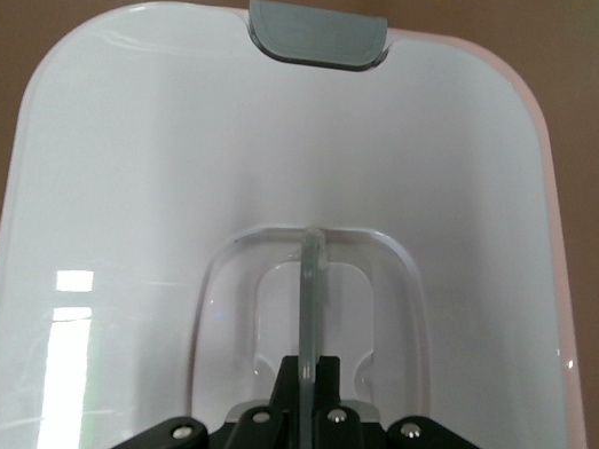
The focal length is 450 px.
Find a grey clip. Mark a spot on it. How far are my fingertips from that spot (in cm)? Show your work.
Where the fingertips would meet: pixel (309, 383), depth ≈ 16.4 cm
Grey clip: pixel (293, 33), depth ≈ 21.6 cm
Forward = object depth - fingertip depth = 21.6 - 16.4 = 5.2 cm
Right of the fingertips ≈ -1.1 cm
Down from the fingertips ≈ -15.1 cm
Total distance = sqrt(forward^2 + right^2 + down^2) = sqrt(5.2^2 + (-1.1)^2 + (-15.1)^2) = 16.0 cm
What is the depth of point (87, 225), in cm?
19.4
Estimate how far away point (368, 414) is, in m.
0.13
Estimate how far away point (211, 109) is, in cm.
21.4
